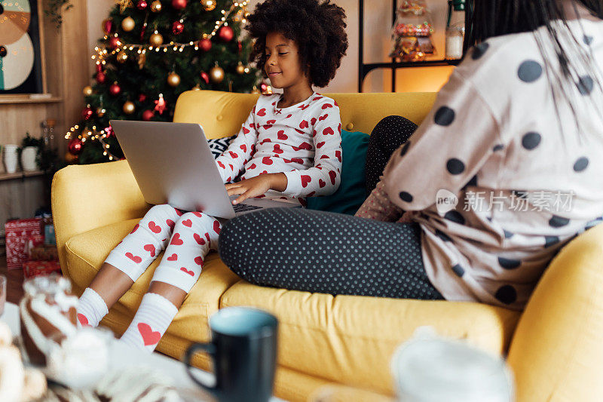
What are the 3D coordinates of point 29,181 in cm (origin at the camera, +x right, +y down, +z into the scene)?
(-153, -11, 297)

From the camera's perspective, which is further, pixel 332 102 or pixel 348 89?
pixel 348 89

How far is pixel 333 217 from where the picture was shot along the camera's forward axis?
102 cm

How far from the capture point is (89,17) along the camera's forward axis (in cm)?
297

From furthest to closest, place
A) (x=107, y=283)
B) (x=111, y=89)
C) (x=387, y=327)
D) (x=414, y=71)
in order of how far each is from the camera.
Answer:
(x=414, y=71) → (x=111, y=89) → (x=107, y=283) → (x=387, y=327)

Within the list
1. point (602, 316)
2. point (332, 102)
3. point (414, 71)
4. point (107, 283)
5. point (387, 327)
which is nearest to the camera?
point (602, 316)

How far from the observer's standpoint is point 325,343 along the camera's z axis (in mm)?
970

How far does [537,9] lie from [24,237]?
246cm

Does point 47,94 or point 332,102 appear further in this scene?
point 47,94

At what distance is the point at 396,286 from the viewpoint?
100cm

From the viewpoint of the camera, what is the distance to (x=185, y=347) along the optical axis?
1199 millimetres

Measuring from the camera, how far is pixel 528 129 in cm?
79

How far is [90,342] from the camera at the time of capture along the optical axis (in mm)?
555

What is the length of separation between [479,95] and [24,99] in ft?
8.89

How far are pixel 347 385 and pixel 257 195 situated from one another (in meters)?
0.68

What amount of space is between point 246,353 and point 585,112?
655 mm

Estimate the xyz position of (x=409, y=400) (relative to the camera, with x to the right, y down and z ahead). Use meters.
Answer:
(0.07, 0.13, 0.34)

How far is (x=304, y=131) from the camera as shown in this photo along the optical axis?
1689 mm

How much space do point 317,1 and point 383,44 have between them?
64.8 inches

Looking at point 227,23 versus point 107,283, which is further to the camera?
point 227,23

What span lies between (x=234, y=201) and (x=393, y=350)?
0.60m

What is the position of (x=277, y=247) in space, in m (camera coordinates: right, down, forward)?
(-0.05, 0.09, 1.01)

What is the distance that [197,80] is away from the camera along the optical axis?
2633 millimetres
